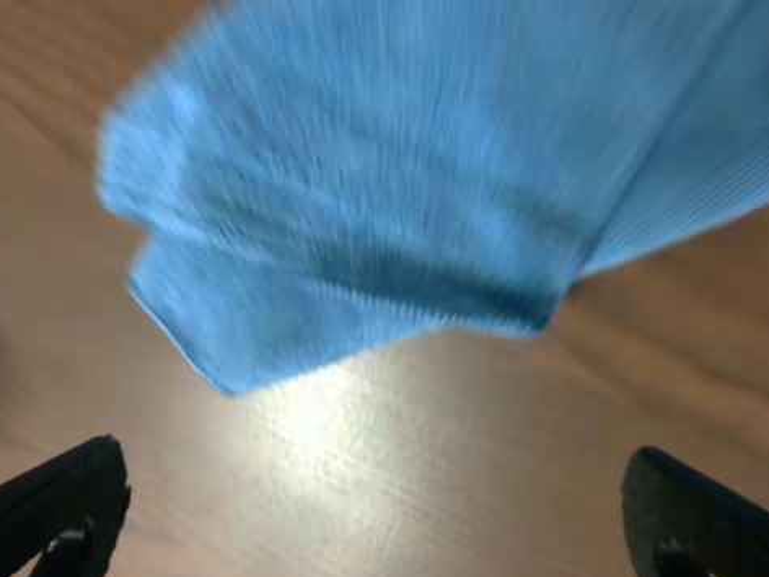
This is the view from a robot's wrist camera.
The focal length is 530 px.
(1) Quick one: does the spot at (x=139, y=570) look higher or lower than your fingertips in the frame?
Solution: lower
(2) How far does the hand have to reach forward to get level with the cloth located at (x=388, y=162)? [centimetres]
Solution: 13.7 centimetres
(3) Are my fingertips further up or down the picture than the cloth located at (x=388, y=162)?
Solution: down
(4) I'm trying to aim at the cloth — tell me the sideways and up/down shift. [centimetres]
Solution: right by 0.6 centimetres and up by 3.1 centimetres
